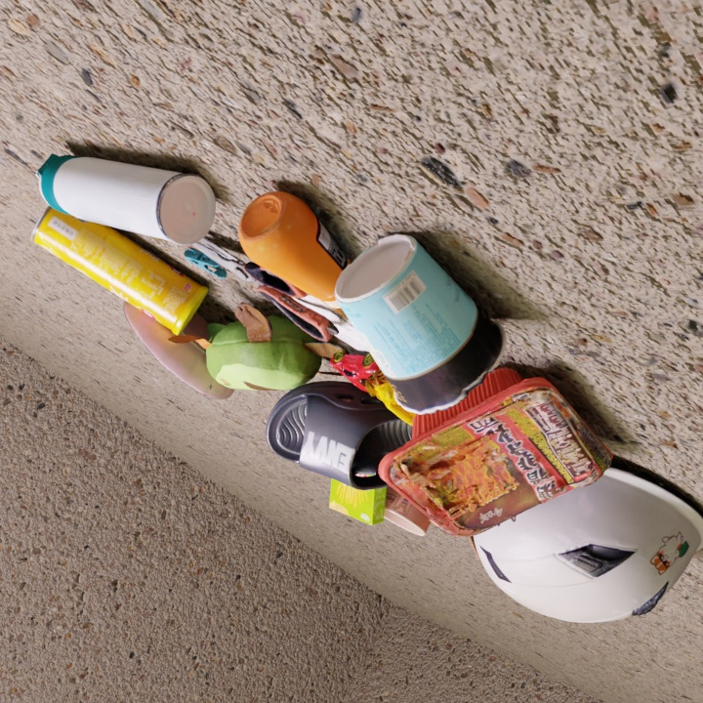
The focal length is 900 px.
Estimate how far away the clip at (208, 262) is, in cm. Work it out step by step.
Opposite edges: (184, 250), (227, 274)
True span across the line of sight ≈ 5.6 cm
Apparent span = √((227 - 184)² + (274 - 250)²) = 49 px
Distance from the camera = focal length × true span / apparent span = 900 × 5.6 / 49 = 102.9 cm
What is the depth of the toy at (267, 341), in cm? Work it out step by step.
Opposite edges: (170, 339), (342, 349)
True span across the line of sight ≈ 20.7 cm
Apparent span = √((342 - 170)² + (349 - 339)²) = 172 px
Distance from the camera = focal length × true span / apparent span = 900 × 20.7 / 172 = 108.3 cm
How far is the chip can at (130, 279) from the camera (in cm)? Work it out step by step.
Opposite edges: (44, 215), (195, 314)
True span across the line of sight ≈ 22.5 cm
Apparent span = √((195 - 44)² + (314 - 215)²) = 181 px
Distance from the camera = focal length × true span / apparent span = 900 × 22.5 / 181 = 111.9 cm
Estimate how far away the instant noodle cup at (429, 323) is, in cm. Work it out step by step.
Opposite edges: (351, 261), (472, 389)
True span across the line of sight ≈ 14.5 cm
Apparent span = √((472 - 351)² + (389 - 261)²) = 176 px
Distance from the camera = focal length × true span / apparent span = 900 × 14.5 / 176 = 74.1 cm
